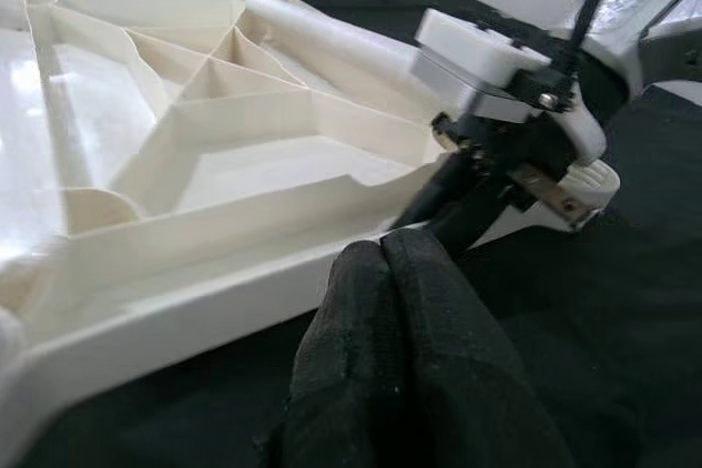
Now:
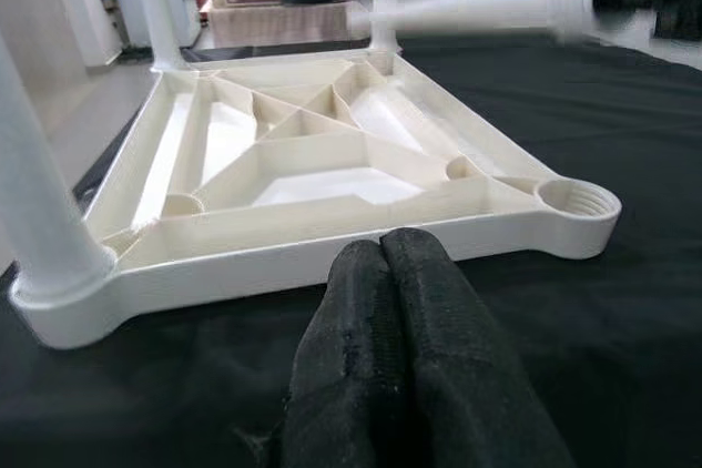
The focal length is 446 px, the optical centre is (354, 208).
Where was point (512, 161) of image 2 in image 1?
hidden
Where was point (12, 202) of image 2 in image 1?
out of view
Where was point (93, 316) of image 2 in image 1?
out of view
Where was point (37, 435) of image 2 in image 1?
out of view
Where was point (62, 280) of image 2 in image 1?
out of view
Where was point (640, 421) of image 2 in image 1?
out of view
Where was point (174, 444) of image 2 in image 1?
out of view
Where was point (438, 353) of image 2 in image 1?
on the gripper
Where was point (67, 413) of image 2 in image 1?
out of view
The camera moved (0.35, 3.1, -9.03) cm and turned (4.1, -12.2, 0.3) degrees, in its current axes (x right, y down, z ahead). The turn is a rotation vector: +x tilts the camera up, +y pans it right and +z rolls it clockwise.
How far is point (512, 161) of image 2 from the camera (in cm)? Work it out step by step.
Match in image 1: hidden, so can't triangulate
Depth by eye: about 38.6 cm
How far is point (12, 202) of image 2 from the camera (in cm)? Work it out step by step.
Match in image 1: out of view, so can't triangulate
Depth by eye: about 21.4 cm
